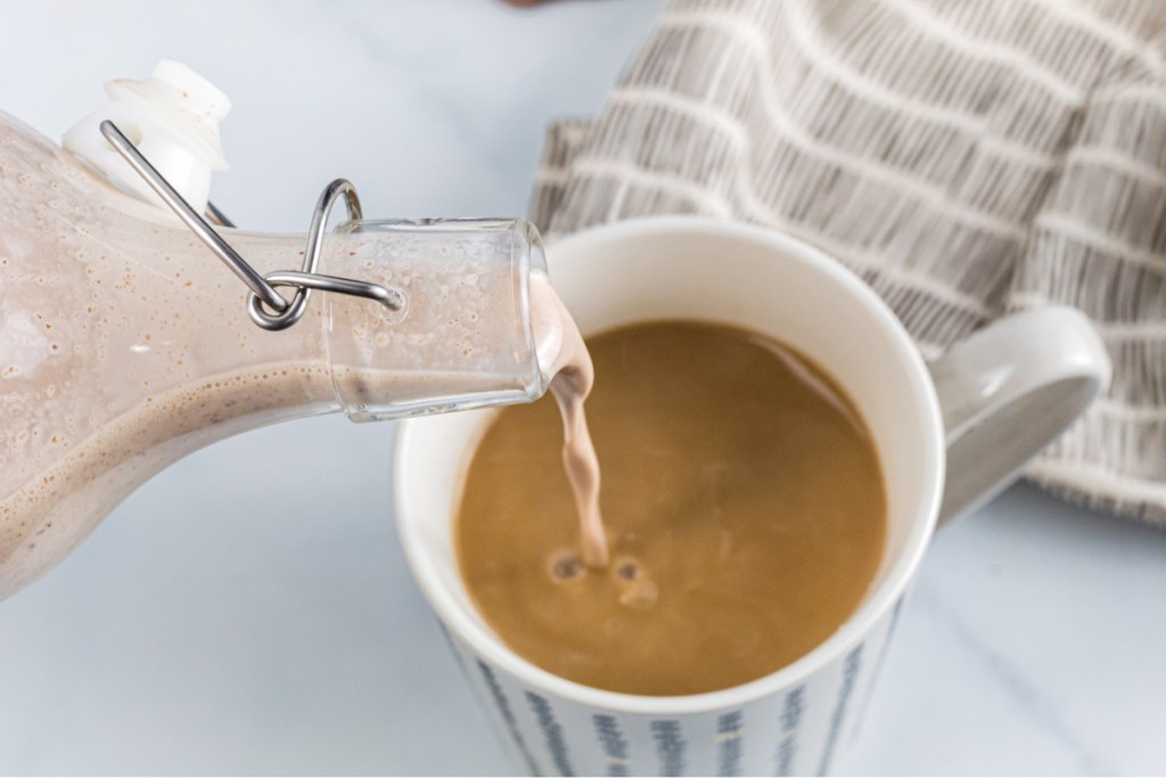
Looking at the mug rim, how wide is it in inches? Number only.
3.4

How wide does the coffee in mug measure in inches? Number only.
3.2

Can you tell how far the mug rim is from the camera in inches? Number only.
12.0

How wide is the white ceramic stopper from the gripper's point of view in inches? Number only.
1.0

